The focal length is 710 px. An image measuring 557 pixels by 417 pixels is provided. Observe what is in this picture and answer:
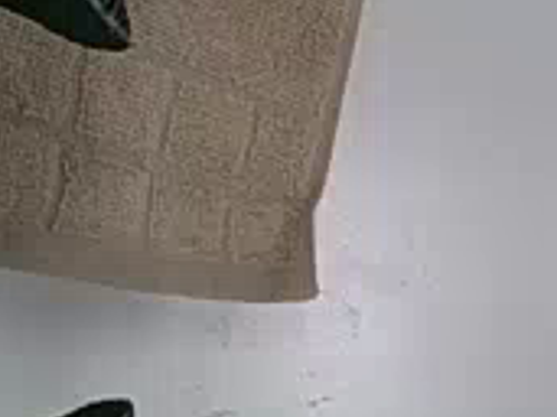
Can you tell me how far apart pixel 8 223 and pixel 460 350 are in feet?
0.683

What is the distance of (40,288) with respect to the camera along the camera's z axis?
9.00 inches

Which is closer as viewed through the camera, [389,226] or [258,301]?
[258,301]

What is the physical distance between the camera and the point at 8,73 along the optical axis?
208 mm

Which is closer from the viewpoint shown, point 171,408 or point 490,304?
point 171,408

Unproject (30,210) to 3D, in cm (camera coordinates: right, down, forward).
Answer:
(-6.9, 0.1, 21.9)

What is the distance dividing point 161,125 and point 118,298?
5.8 centimetres

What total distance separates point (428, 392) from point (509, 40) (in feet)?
0.550

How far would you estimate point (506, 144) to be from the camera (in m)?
0.322

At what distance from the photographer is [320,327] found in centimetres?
28.5

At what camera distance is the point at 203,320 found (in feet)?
0.847

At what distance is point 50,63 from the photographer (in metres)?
0.213

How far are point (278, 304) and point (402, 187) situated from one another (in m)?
0.072

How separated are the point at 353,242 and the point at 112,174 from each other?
10.2cm

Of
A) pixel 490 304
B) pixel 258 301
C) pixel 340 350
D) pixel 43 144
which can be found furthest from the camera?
pixel 490 304

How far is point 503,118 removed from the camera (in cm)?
31.9

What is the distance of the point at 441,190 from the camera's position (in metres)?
0.306

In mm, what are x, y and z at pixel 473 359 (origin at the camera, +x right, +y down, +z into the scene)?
(96, 74, 335)

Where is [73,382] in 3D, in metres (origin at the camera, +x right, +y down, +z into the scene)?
(-0.063, 0.055, 0.238)

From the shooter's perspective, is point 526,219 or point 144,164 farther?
point 526,219

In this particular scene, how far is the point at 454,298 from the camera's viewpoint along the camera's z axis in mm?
322

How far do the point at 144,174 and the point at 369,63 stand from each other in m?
0.099

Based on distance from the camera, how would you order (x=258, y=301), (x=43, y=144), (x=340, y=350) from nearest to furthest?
(x=43, y=144) → (x=258, y=301) → (x=340, y=350)
